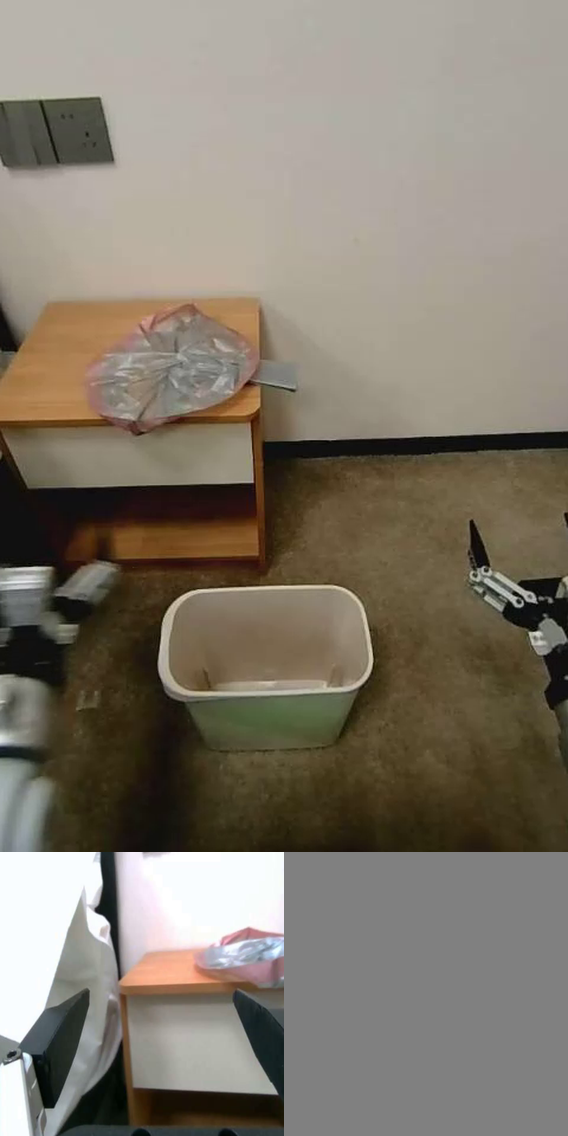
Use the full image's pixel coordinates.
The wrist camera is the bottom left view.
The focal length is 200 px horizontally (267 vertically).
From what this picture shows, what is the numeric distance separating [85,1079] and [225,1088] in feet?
0.816

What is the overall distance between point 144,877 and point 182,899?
0.422 ft

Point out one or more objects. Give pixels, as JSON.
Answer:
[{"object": "table", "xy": [167, 970]}]

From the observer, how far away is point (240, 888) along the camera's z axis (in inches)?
22.36

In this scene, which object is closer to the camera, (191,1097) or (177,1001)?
(177,1001)

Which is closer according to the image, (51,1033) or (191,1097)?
(51,1033)

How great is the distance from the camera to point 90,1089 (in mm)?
357

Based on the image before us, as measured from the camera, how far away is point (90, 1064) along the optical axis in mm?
357

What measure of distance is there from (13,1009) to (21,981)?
0.011 metres

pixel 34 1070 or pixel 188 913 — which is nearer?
pixel 34 1070

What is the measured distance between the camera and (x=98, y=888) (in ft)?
1.647

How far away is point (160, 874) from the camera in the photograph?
0.602 m

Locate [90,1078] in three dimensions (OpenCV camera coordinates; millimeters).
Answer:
(-93, 115, 360)

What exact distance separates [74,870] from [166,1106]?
0.642 metres

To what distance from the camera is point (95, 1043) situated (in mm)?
380

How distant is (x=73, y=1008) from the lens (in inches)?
4.36

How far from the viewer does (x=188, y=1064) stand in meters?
0.357

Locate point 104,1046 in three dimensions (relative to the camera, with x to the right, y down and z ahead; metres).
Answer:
(-0.081, 0.085, 0.429)
